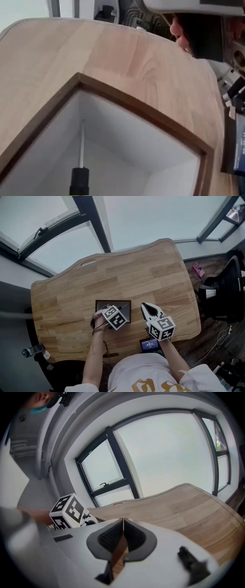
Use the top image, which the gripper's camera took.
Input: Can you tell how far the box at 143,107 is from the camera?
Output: 9.8 cm.
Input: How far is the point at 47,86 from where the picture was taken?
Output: 20.7 cm.
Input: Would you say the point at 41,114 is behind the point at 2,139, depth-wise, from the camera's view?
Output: No.
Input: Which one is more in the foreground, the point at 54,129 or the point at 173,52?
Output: The point at 54,129.
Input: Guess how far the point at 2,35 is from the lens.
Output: 32.6 cm.
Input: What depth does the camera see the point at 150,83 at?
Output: 28.7 cm.
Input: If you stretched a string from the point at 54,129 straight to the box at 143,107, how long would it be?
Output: 7.0 cm.
